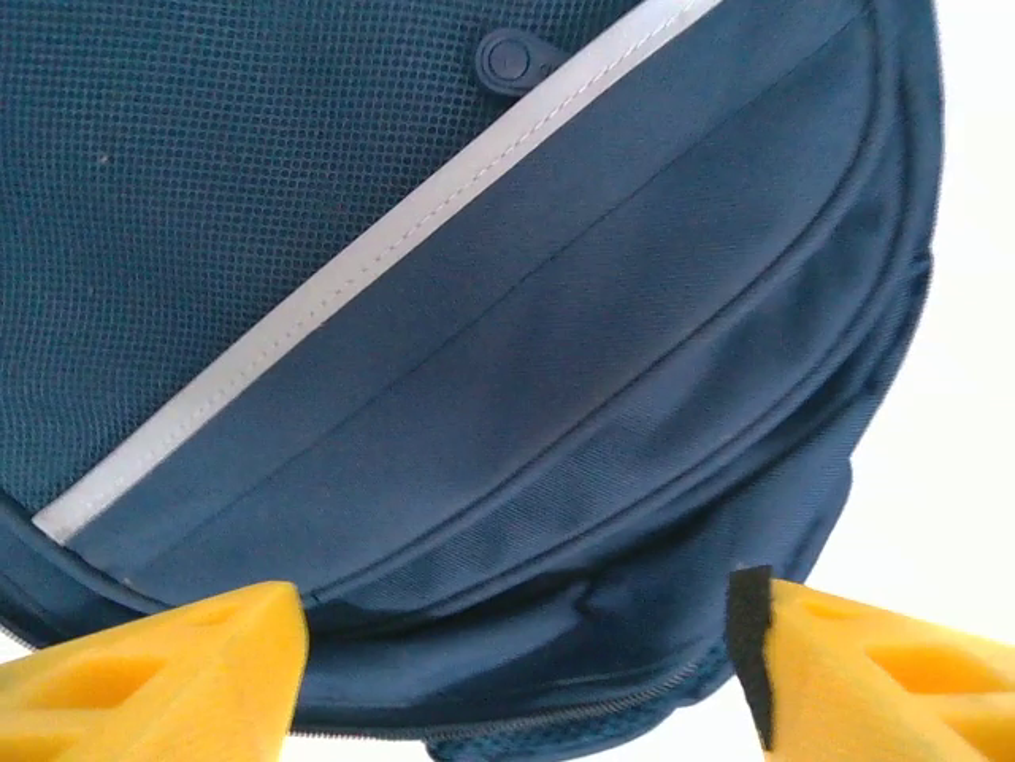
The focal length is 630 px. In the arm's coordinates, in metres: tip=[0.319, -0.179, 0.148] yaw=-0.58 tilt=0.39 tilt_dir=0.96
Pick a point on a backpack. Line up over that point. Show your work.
Backpack: pixel (576, 384)
Going straight down, the gripper lands at: (516, 499)
Offset right in the image ≈ 0.013 m
Offset up in the image ≈ 0.029 m
Image right, in the arm's axes = (cos(yaw), sin(yaw)) = (cos(-0.58), sin(-0.58)) = (0.836, -0.548)
Image up, in the arm's axes = (-sin(yaw), cos(yaw)) = (0.548, 0.836)
Move = offset right * image right + offset up * image up = 0.013 * (0.836, -0.548) + 0.029 * (0.548, 0.836) = (0.027, 0.017) m
Target = tip + move = (0.319, -0.179) + (0.027, 0.017) = (0.346, -0.162) m
Length of the move = sqrt(0.027^2 + 0.017^2) = 0.032 m
Lined up before the move (within 0.02 m)? 0.032 >= 0.02, so no
